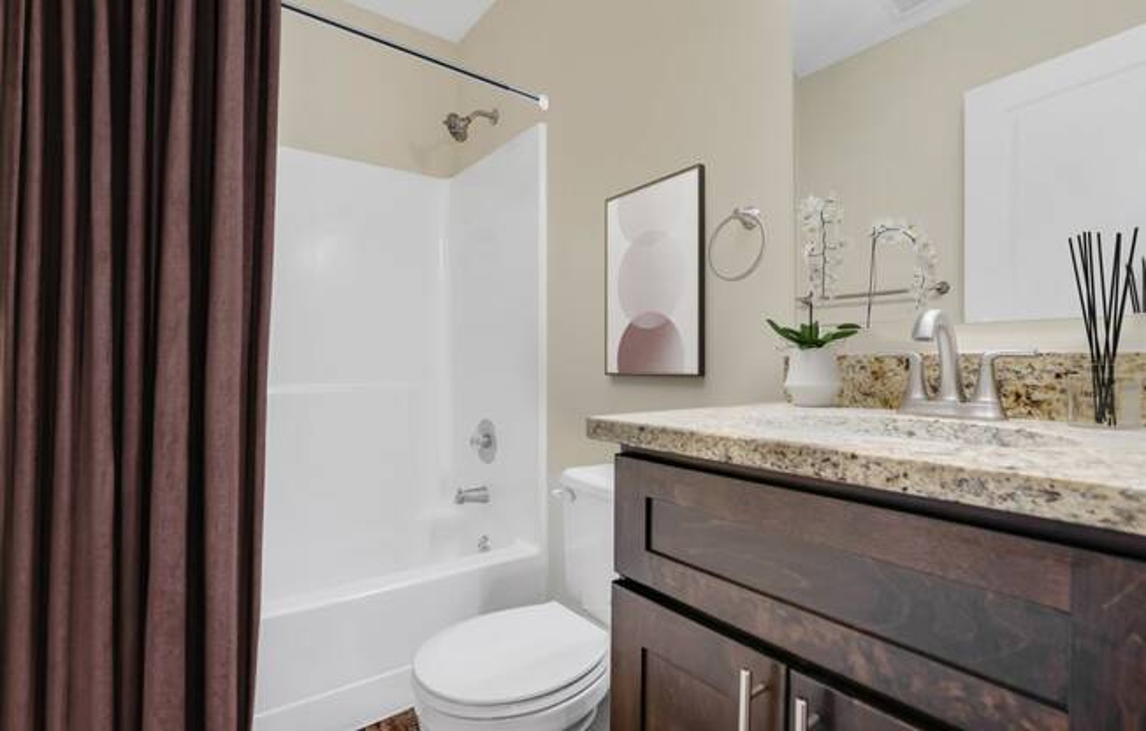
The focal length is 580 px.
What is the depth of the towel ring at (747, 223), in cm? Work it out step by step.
Endpoints: (736, 206), (736, 282)
Physical size ~ 17.2 cm
Apparent size = 282 - 206 = 76 px
Distance = focal length * physical size / apparent size = 580 * 17.2 / 76 = 131.3 cm
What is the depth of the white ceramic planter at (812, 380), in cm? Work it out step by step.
Endpoints: (812, 348), (812, 407)
Physical size ~ 11.3 cm
Apparent size = 407 - 348 = 59 px
Distance = focal length * physical size / apparent size = 580 * 11.3 / 59 = 111.1 cm
